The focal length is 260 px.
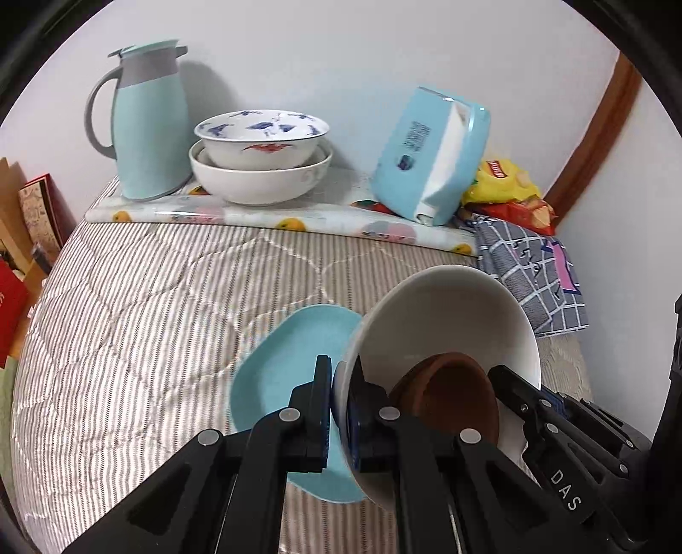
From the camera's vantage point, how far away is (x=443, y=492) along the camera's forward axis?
1.80 inches

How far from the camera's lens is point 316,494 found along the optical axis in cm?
13.8

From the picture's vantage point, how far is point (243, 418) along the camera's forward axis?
166 mm

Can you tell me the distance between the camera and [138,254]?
251 millimetres

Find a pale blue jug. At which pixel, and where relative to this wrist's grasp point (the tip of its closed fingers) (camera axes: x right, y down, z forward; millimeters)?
(149,124), offset (-240, -255, 84)

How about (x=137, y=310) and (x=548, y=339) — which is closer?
(x=137, y=310)

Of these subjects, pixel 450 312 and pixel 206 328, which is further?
pixel 206 328

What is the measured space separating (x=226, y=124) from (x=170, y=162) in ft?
0.330

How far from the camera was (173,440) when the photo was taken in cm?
16.4

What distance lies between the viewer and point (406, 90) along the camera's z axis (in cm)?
32.3

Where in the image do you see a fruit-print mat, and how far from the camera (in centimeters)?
(273, 217), 29.9 centimeters

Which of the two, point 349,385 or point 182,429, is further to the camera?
point 182,429

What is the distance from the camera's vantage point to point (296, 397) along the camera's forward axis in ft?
0.292

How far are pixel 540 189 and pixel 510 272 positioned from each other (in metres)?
0.417

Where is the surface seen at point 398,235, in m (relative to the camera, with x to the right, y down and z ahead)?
(0.080, -0.079, 0.330)

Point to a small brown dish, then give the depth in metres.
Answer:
[452, 396], 0.122 metres

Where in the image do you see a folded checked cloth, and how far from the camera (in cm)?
(537, 273), 33.5 cm

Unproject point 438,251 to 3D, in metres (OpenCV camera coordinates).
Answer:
(0.150, -0.067, 0.364)

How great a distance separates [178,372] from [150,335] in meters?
0.051

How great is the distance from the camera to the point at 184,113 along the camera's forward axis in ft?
0.841

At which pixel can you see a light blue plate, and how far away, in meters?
[294,367], 0.209 meters

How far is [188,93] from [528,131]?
651 mm
